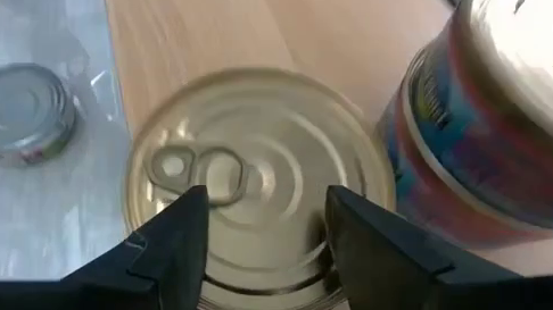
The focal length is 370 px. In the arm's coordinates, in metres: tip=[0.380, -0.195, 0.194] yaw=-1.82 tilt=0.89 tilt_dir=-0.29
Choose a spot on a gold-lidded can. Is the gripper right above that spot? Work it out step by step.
Gold-lidded can: at (254, 190)
Spot straight below the gripper: (273, 222)
Error right in the picture ≈ -0.006 m
Error up in the picture ≈ 0.011 m
Picture right, in the arm's axes = (cos(yaw), sin(yaw)) = (cos(-1.82), sin(-1.82)) = (-0.247, -0.969)
Picture up, in the arm's axes = (-sin(yaw), cos(yaw)) = (0.969, -0.247)
Move = error right × picture right + error up × picture up = -0.006 × (-0.247, -0.969) + 0.011 × (0.969, -0.247) = (0.012, 0.003) m
Target = tip + move = (0.380, -0.195) + (0.012, 0.003) = (0.392, -0.192) m
Length of the move = √(0.012² + 0.003²) = 0.012 m
Lined up (within 0.02 m)? 0.012 < 0.02, so yes
